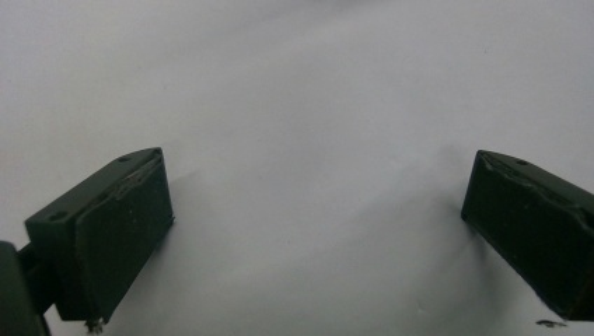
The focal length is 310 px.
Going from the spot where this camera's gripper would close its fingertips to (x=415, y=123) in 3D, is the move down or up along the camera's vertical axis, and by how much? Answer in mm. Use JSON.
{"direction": "up", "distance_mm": 27}

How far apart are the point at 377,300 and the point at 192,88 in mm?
115

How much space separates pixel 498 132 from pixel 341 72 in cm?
7.3

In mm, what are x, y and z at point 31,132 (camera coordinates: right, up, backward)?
(-112, 15, -127)

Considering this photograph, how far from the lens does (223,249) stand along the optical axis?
0.12m

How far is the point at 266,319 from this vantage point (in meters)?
0.11

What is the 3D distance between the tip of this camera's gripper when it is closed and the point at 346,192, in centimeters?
1.3

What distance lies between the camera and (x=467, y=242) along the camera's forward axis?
108 mm

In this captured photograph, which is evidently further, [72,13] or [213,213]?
[72,13]

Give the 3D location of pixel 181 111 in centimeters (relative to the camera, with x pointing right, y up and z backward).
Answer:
(-5.0, 2.5, -13.0)

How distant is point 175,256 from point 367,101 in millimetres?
98

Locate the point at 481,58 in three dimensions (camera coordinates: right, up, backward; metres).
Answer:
(0.086, 0.052, -0.141)

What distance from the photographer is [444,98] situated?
134 mm

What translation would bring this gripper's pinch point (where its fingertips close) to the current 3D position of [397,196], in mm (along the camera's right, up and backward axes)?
(30, -4, -8)

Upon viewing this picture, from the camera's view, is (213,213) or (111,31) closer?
(213,213)

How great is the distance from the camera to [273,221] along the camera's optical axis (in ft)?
0.39

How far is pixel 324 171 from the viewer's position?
0.12 meters

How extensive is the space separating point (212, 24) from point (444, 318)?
0.16 meters

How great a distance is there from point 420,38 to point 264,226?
113 mm

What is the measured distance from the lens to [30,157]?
0.408 feet

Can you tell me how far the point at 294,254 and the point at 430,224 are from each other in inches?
2.14

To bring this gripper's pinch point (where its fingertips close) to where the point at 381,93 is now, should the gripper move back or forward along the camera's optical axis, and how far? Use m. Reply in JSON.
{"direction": "forward", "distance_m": 0.021}

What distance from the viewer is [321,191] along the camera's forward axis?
12.2 centimetres

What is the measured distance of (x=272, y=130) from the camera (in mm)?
128
